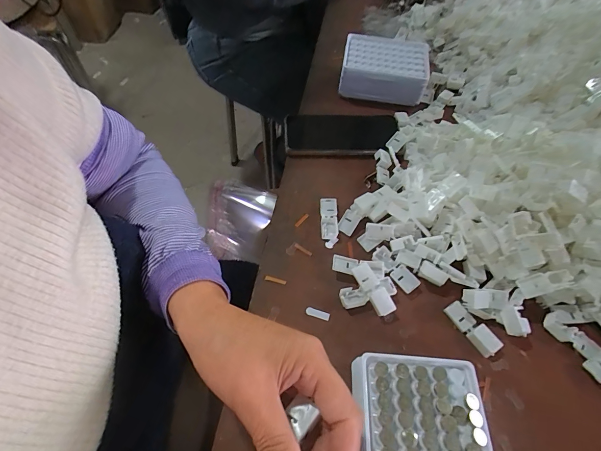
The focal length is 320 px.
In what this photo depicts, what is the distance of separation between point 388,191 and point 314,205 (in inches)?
3.66

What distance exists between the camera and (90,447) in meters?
0.21

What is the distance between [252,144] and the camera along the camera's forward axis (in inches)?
67.08

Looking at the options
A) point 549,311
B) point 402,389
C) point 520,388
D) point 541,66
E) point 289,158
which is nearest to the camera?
point 402,389

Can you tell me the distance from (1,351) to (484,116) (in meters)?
0.62

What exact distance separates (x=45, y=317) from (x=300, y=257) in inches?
9.04

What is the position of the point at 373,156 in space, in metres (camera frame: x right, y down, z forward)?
(0.102, -0.097, 0.454)

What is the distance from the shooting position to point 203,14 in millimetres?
797

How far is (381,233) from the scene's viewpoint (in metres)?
0.37

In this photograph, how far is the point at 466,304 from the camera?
319 mm

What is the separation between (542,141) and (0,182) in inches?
20.10

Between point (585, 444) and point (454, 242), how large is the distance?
7.93 inches

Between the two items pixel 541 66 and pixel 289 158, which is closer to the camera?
pixel 289 158

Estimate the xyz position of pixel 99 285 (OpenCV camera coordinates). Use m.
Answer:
(-0.134, 0.040, 0.216)

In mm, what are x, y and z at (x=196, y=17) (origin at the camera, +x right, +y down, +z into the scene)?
(-264, -528, 825)

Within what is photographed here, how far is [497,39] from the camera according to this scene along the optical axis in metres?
0.60

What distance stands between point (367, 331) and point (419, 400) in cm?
7.6

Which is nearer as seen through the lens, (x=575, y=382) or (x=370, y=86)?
(x=575, y=382)

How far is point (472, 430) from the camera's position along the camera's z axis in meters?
0.25

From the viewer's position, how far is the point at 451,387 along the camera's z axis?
266mm

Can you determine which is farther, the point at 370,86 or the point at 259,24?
the point at 259,24

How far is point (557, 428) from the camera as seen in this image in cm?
28.3

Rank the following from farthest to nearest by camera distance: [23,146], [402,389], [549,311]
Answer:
[549,311]
[402,389]
[23,146]
